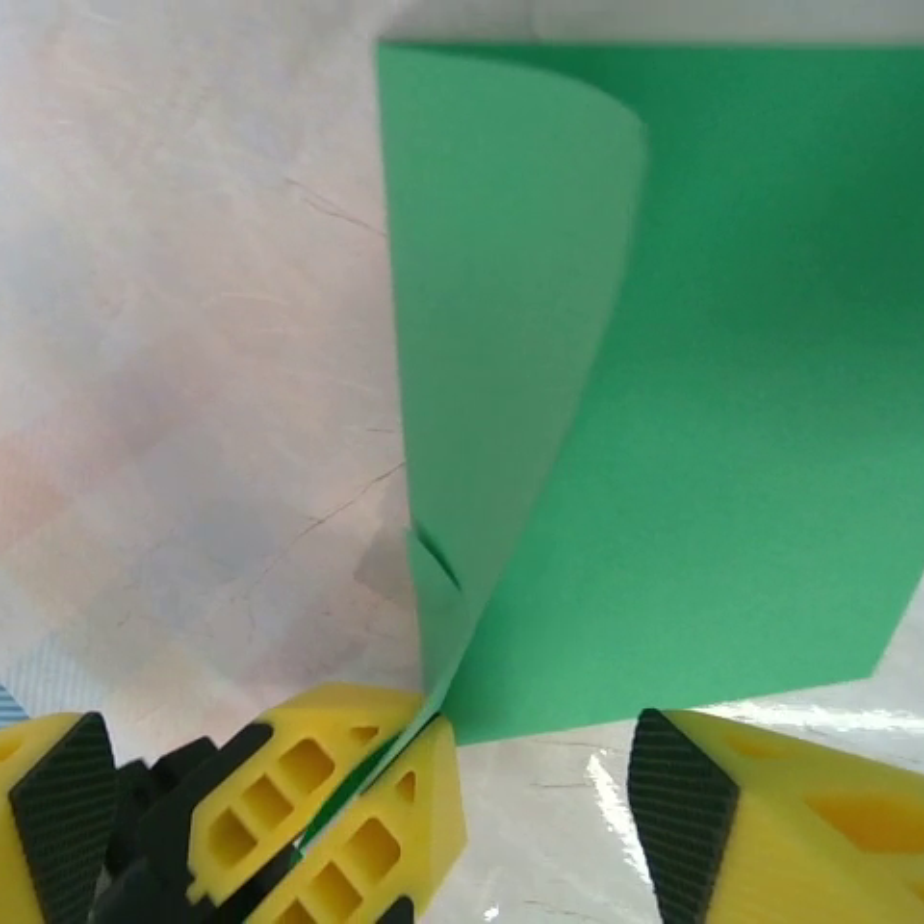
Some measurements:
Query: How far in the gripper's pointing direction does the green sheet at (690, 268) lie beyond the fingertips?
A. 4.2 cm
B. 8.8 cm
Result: A
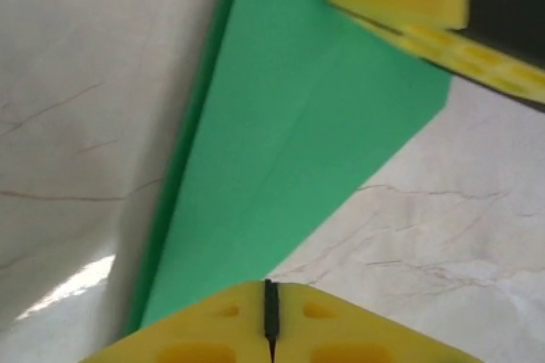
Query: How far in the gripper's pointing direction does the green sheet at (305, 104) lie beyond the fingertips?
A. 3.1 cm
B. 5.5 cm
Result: B
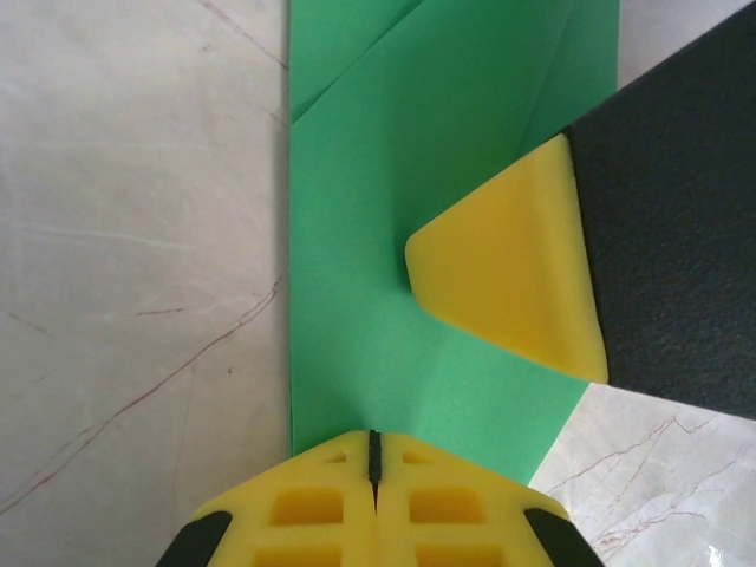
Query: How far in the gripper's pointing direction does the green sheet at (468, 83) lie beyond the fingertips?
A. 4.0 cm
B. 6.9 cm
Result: A
